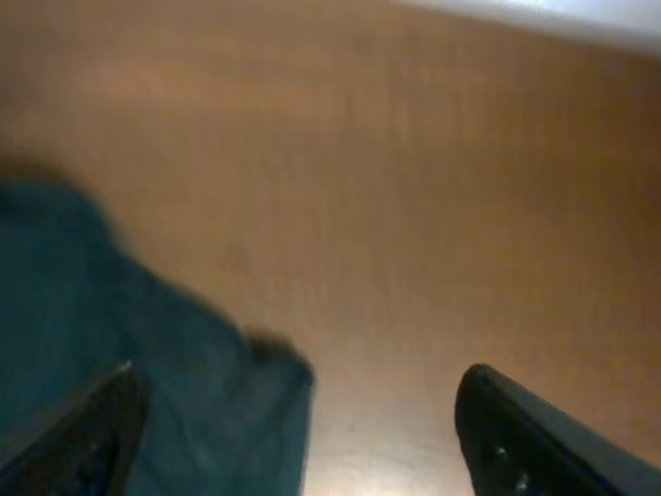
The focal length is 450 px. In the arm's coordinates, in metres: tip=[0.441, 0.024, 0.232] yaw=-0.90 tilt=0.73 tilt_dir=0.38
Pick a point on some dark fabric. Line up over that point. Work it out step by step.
Dark fabric: at (8, 303)
Spot straight below the gripper: (215, 379)
Error right in the image ~ -0.139 m
Error up in the image ~ 0.047 m
Image right, in the arm's axes = (cos(yaw), sin(yaw)) = (cos(-0.90), sin(-0.90)) = (0.622, -0.783)
Image up, in the arm's axes = (-sin(yaw), cos(yaw)) = (0.783, 0.622)
Move = error right * image right + error up * image up = -0.139 * (0.622, -0.783) + 0.047 * (0.783, 0.622) = (-0.050, 0.138) m
Goal = tip + move = (0.441, 0.024) + (-0.050, 0.138) = (0.391, 0.162) m
Distance to move = sqrt((-0.050)**2 + 0.138**2) = 0.147 m
Lined up already (within 0.02 m)? 0.147 >= 0.02, so no
